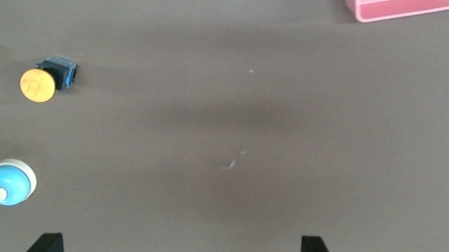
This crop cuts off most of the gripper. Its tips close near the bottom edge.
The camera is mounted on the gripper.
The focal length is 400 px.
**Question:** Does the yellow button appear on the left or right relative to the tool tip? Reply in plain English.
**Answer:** Compared with the jaws, the yellow button is off to the left.

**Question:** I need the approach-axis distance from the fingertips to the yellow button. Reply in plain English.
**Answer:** In the pointing direction, the distance still to close between the jaws and the yellow button is 11.7 inches.

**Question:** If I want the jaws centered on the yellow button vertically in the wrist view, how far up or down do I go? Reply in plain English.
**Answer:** The gripper's vertical error to the yellow button, expressed in its own frame, is 1.7 inches up.

